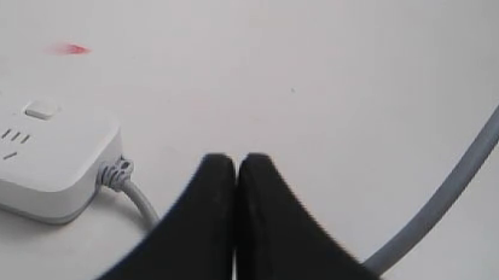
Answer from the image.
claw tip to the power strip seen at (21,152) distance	24.1 cm
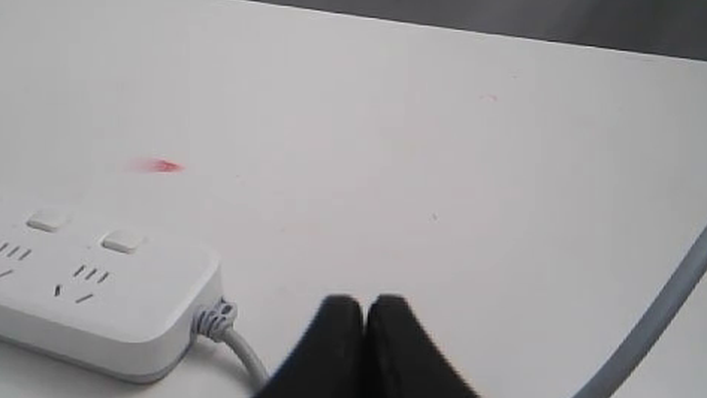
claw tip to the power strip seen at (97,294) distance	24.1 cm
